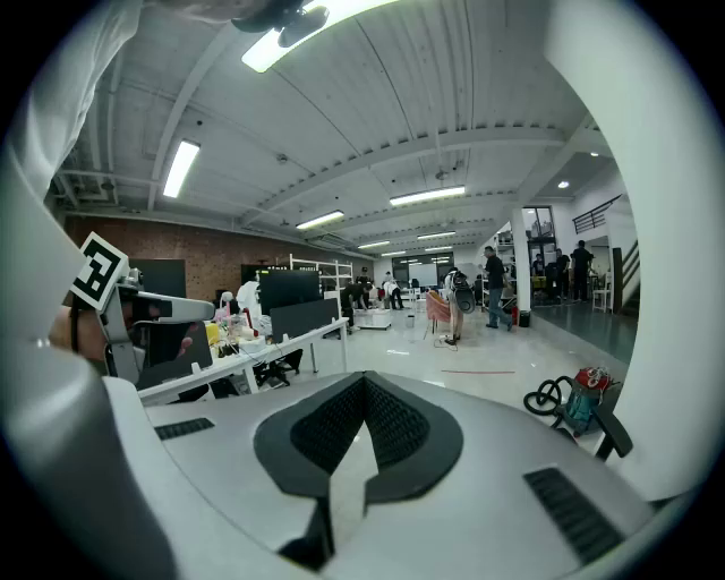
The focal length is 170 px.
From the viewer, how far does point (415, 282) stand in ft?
19.117

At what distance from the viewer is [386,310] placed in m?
4.120

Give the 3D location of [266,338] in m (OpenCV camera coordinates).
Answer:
(-0.693, 0.348, 1.078)

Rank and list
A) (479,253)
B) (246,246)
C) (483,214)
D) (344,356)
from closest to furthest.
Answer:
(344,356) → (246,246) → (483,214) → (479,253)

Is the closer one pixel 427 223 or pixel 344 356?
pixel 344 356

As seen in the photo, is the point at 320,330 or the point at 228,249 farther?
the point at 228,249

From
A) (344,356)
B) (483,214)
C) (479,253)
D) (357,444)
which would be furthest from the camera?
(479,253)

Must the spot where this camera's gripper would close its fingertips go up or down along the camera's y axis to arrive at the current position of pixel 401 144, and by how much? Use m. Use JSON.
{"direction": "up", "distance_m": 1.850}

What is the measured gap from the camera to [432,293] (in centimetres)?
346.2

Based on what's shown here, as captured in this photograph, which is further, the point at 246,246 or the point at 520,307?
the point at 246,246

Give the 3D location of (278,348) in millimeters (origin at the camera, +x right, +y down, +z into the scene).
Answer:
(-593, 405, 1051)

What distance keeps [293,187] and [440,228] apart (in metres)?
4.385

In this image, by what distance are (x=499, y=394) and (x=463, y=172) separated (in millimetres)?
3174

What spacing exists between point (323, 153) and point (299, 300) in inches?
77.70

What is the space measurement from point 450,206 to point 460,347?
2.893 meters

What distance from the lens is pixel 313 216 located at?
4023mm

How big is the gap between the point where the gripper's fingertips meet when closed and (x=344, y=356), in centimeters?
194.5

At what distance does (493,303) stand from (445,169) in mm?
2768

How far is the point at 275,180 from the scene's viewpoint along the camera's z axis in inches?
91.66

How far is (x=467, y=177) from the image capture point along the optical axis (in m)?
2.439

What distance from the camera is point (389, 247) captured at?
5.739 meters

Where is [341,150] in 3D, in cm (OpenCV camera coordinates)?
(-31.6, -181.8, 187.4)

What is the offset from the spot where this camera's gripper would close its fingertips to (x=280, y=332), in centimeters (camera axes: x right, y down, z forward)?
(-59.5, 25.7, 100.9)

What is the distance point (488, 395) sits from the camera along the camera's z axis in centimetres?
127.9

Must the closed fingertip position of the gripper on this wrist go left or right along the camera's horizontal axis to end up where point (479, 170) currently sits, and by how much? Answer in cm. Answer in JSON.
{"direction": "right", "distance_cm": 189.0}

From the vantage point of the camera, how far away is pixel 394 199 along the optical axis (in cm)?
256.4

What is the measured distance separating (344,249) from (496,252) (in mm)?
4427
